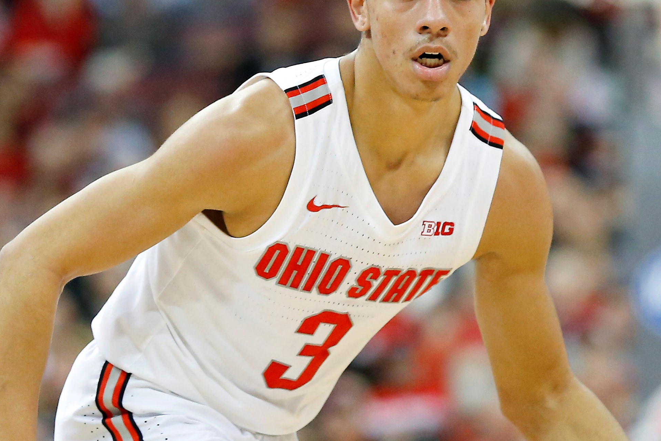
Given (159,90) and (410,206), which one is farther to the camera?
(159,90)

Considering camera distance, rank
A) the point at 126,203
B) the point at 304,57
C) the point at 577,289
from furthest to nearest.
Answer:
the point at 304,57 > the point at 577,289 > the point at 126,203

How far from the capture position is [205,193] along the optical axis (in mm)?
7247

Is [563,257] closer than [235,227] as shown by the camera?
No

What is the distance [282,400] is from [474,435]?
10187 mm

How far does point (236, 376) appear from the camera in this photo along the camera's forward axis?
26.2 feet

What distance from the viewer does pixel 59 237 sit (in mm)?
7113

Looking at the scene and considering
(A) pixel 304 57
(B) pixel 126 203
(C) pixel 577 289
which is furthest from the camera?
(A) pixel 304 57

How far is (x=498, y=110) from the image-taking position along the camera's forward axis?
79.0 feet

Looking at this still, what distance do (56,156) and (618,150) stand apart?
415cm

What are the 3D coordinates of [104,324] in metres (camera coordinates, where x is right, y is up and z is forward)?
(-0.52, -0.24, 8.15)

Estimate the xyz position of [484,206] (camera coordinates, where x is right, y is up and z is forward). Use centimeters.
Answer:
(34, 3, 791)

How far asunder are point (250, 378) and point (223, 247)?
393 mm

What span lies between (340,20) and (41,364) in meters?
19.4

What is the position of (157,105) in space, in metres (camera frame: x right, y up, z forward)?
(-1.26, 0.84, 25.83)

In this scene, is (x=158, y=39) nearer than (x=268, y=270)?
No

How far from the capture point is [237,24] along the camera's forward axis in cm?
2719

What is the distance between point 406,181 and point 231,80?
1800 cm

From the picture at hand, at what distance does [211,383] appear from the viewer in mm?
7931

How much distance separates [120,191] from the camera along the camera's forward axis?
7127mm

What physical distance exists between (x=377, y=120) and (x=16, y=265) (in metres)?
1.05

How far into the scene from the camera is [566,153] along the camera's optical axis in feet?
75.9

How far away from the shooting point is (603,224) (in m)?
21.6
